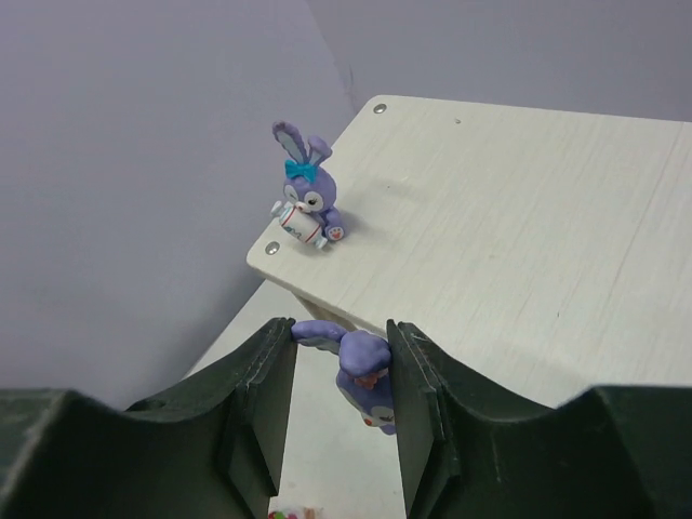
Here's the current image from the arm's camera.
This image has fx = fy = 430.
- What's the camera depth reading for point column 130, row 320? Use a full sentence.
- The distance from the camera to point column 130, row 320 comes out to 66.7cm.
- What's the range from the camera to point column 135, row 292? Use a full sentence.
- From where the picture was taken, point column 135, row 292 is about 65.8cm away.
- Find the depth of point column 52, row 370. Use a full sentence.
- The range from the camera to point column 52, row 370 is 60.8cm.
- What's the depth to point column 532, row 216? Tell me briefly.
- Point column 532, row 216 lies at roughly 25.6cm from the camera.
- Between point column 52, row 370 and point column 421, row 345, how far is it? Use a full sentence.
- Point column 421, row 345 and point column 52, row 370 sit about 67.9cm from each other.
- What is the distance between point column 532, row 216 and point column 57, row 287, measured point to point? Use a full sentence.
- Measured point to point, point column 532, row 216 and point column 57, row 287 are 59.9cm apart.
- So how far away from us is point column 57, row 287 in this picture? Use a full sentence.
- The image puts point column 57, row 287 at a depth of 57.4cm.
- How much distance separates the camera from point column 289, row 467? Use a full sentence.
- Relative to the camera, point column 289, row 467 sits at a depth of 57.9cm.
